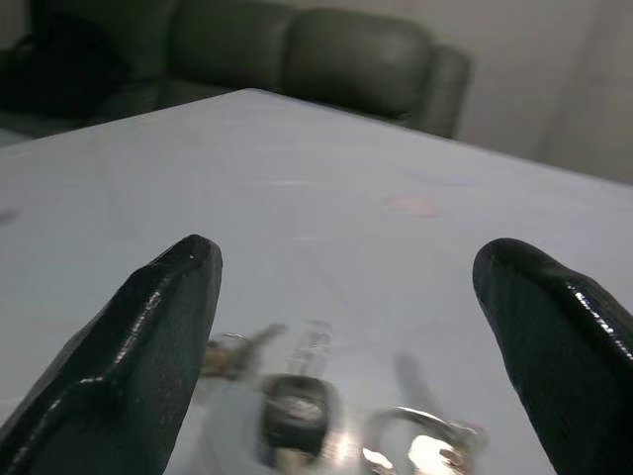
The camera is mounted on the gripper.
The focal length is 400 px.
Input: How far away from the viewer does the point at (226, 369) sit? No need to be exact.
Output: around 8 in
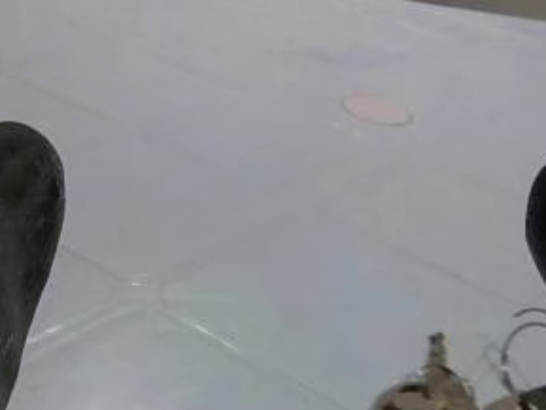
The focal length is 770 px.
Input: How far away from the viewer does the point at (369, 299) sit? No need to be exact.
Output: around 13 in
